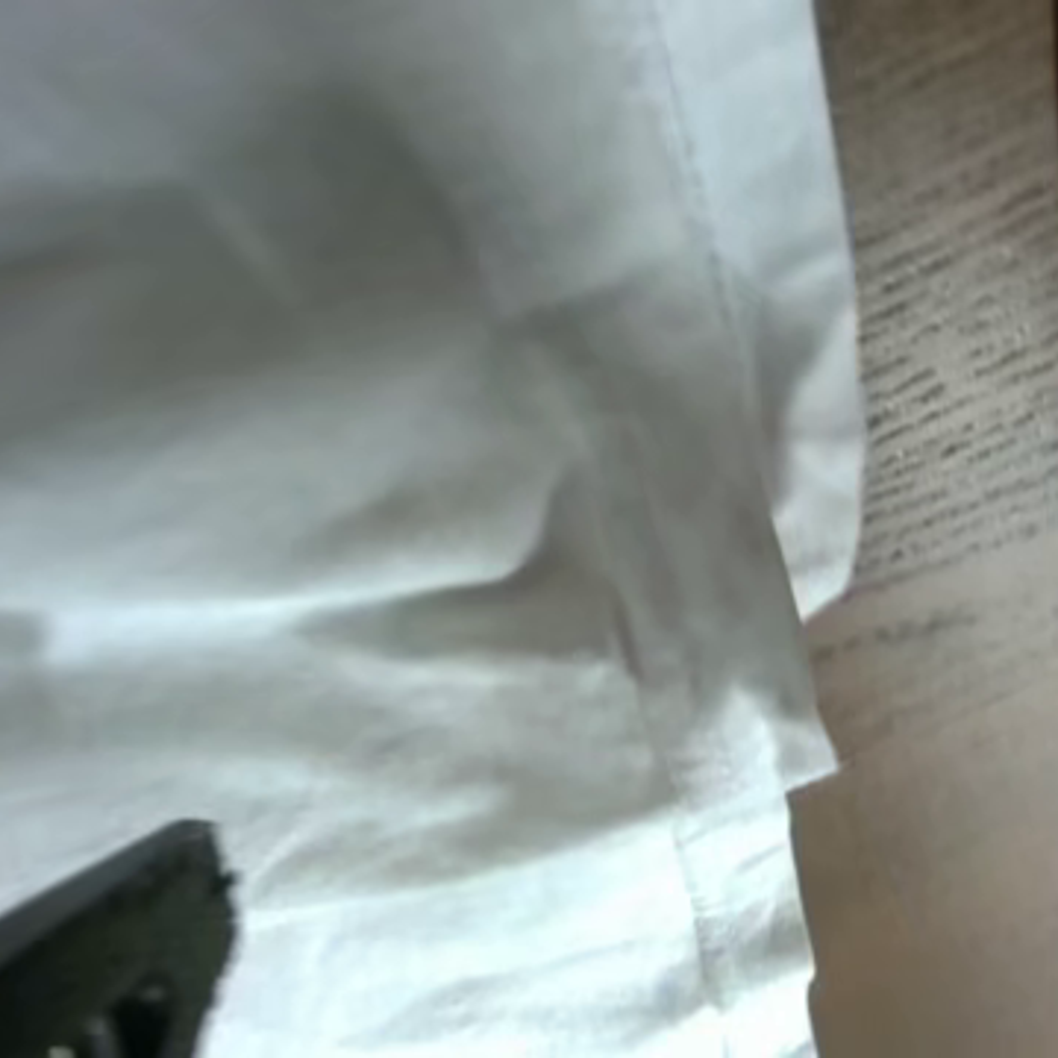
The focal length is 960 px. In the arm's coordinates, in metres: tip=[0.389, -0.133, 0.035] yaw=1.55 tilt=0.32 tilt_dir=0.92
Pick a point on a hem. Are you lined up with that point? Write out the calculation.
Hem: at (727, 677)
Where the gripper would land: (578, 609)
Error right in the picture: about 0.021 m
Error up in the picture: about -0.018 m
Picture right, in the arm's axes = (cos(yaw), sin(yaw)) = (cos(1.55), sin(1.55)) = (0.021, 1.000)
Picture up, in the arm's axes = (-sin(yaw), cos(yaw)) = (-1.000, 0.021)
Move = error right * picture right + error up * picture up = 0.021 * (0.021, 1.000) + (-0.018) * (-1.000, 0.021) = (0.018, 0.021) m
New position = tip + move = (0.389, -0.133) + (0.018, 0.021) = (0.407, -0.112) m
Length of the move = sqrt(0.018^2 + 0.021^2) = 0.028 m
Lined up (within 0.02 m)? 0.028 >= 0.02, so no
